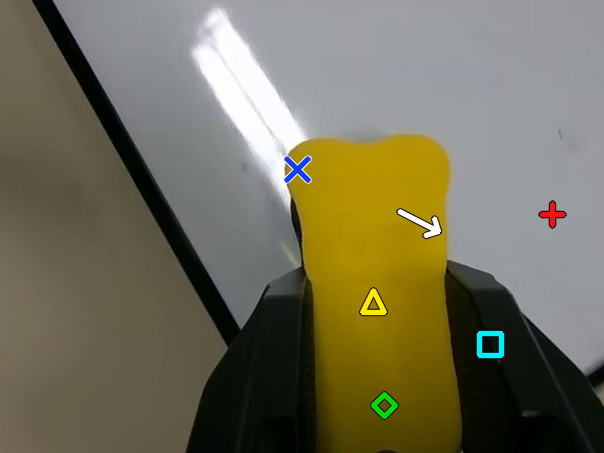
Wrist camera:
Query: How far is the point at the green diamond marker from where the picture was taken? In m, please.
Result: 0.083 m
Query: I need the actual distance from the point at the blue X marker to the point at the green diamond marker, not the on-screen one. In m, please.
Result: 0.049 m
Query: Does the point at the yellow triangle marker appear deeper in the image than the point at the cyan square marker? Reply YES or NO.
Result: YES
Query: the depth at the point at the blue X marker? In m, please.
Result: 0.101 m
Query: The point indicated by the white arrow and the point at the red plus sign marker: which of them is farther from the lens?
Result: the point at the red plus sign marker
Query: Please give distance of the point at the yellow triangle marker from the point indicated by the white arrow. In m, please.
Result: 0.020 m
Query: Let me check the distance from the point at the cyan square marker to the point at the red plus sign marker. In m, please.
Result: 0.066 m
